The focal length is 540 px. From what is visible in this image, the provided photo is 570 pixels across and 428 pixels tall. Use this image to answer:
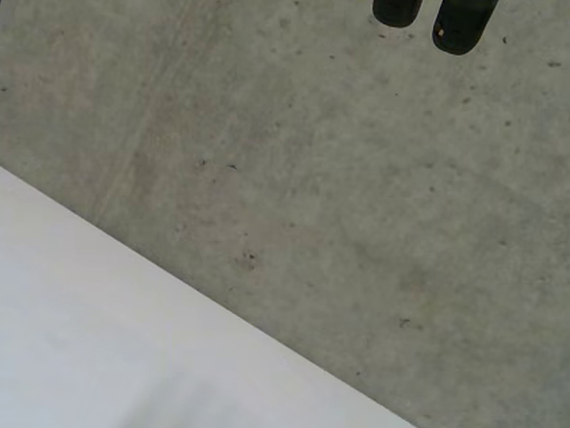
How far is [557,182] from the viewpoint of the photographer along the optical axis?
2.034 feet

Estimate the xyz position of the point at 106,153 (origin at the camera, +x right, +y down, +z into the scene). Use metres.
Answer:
(-0.242, -0.081, 0.700)

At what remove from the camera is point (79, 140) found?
70.3 cm

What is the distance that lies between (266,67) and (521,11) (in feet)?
0.955

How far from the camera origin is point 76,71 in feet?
2.252

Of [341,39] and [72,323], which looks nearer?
[72,323]

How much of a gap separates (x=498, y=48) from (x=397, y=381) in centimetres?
41.1

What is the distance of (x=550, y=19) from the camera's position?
1.941ft

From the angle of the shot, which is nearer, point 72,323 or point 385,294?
point 72,323

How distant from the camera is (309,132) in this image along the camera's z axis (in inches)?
25.69

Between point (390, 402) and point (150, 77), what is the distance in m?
0.510

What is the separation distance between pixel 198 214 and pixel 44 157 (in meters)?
0.238

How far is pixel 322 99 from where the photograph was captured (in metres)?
0.643

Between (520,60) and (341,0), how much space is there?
0.688 ft

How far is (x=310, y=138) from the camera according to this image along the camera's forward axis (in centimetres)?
65.4

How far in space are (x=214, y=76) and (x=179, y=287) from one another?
0.273m

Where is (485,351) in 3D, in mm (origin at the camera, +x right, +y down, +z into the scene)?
(233, 160, 664)

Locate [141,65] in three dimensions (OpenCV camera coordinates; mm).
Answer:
(-187, -194, 671)

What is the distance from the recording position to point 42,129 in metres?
0.709

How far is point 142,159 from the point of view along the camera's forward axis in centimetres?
69.3
